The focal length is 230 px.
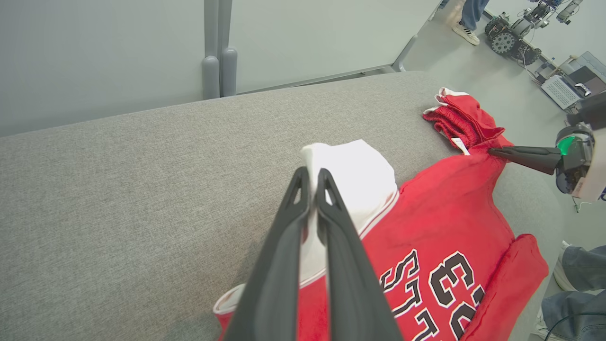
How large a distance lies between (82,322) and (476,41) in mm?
2848

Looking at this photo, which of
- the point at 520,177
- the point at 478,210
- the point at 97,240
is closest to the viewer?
the point at 97,240

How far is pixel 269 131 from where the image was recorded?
1.000 ft

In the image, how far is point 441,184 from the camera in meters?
0.312

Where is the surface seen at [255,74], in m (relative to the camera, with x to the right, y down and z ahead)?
(-0.130, -0.259, 0.668)

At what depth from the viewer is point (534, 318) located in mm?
311

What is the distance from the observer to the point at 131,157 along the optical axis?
232mm

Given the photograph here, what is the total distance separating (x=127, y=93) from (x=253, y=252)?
0.487 metres

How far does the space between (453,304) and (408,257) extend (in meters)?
0.072

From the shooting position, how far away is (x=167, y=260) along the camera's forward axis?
0.628ft

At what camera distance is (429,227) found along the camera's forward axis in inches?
11.34

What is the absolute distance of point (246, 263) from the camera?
0.208 metres

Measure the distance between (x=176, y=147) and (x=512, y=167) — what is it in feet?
2.002

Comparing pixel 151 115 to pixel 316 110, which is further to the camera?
pixel 316 110

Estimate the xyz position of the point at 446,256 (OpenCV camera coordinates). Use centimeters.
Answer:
(18.0, 11.4, 27.7)

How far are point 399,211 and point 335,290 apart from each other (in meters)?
0.236

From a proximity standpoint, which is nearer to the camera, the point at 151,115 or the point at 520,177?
the point at 151,115

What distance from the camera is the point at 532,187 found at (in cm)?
44.8

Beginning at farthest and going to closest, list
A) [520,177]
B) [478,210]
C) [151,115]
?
[520,177]
[478,210]
[151,115]

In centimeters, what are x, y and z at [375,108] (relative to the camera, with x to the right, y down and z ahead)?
(13.3, -9.8, 40.8)

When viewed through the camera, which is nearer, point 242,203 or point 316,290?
point 316,290

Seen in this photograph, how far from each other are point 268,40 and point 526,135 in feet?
6.408

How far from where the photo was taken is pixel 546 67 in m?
2.031
